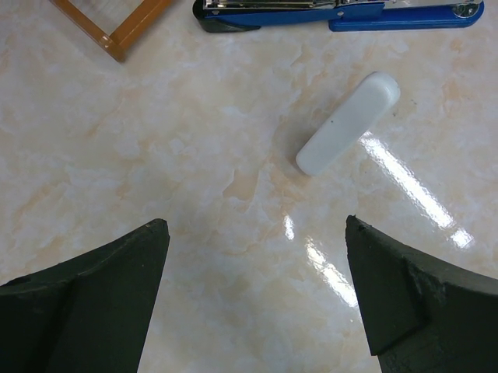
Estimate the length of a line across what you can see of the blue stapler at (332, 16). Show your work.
Actual size ≈ 28.5 cm
Edge pixels: (195, 16), (480, 16)
Apparent size = 480 - 195 = 285 px
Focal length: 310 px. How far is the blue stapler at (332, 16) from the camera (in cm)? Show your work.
Depth = focal length × actual size / apparent size = 310 × 28.5 / 285 = 31.0 cm
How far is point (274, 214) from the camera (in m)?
0.302
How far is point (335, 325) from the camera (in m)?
0.290
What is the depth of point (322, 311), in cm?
29.1
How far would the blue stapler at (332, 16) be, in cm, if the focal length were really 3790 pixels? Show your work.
Depth = focal length × actual size / apparent size = 3790 × 28.5 / 285 = 379.0 cm
